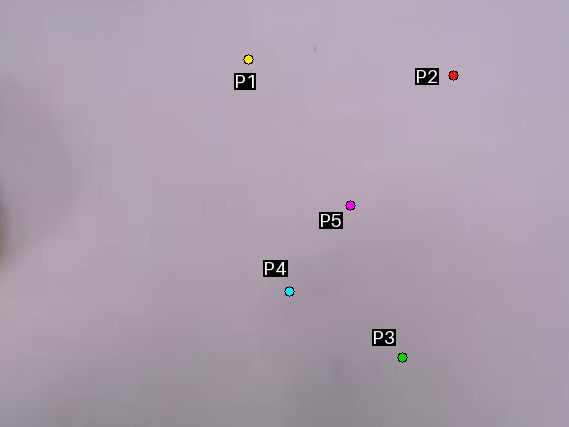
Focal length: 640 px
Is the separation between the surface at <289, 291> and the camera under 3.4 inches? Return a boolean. false
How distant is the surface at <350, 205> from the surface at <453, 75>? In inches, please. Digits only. 2.3
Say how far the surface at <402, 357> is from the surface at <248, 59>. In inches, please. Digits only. 4.0
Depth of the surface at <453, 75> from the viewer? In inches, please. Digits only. 8.3
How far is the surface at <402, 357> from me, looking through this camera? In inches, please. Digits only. 7.4
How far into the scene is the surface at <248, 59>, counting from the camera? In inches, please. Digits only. 7.8
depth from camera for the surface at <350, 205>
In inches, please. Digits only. 7.7
